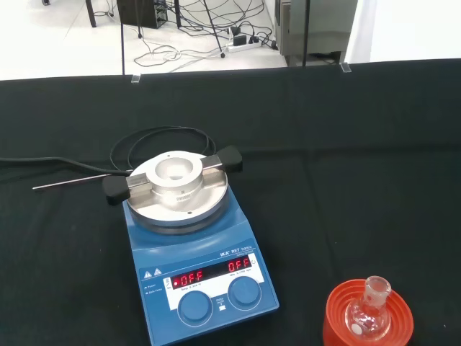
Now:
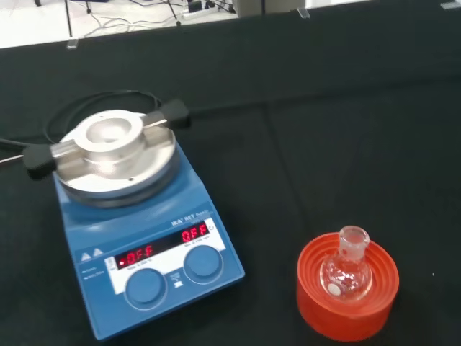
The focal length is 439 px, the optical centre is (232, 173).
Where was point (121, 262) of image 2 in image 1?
[176, 283]
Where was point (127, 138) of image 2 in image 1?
[190, 177]
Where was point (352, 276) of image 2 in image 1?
[373, 319]
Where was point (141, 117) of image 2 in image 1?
[201, 159]
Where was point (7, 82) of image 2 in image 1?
[79, 109]
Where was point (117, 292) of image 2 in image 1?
[171, 308]
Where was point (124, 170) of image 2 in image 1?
[184, 204]
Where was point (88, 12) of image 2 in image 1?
[140, 37]
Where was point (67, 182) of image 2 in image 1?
[136, 209]
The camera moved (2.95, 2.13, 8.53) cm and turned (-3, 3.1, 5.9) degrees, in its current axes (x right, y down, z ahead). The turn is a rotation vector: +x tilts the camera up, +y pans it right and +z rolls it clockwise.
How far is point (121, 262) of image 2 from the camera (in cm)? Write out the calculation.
Match in image 1: (176, 283)
Lens distortion: small
Corrected for the turn = (176, 283) rotated by (3, -3.1, -5.9) degrees = (163, 266)
Disparity in x = 163 - 121 = 42 px
Pixels from centre = 163 - 232 = -69 px
Depth = (focal length · move right - pixels from centre · move ahead) / disparity = (439 · 2.95 - (-69) · 8.53) / 42 = (1295.05 - (-588.57)) / 42 = 1883.62 / 42 = 44.8 cm
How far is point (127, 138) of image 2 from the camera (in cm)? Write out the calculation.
Match in image 1: (190, 177)
Lens distortion: small
Corrected for the turn = (190, 177) rotated by (3, -3.1, -5.9) degrees = (165, 160)
Disparity in x = 165 - 127 = 38 px
Pixels from centre = 165 - 232 = -67 px
Depth = (focal length · move right - pixels from centre · move ahead) / disparity = (439 · 2.95 - (-67) · 8.53) / 38 = (1295.05 - (-571.51)) / 38 = 1866.56 / 38 = 49.1 cm
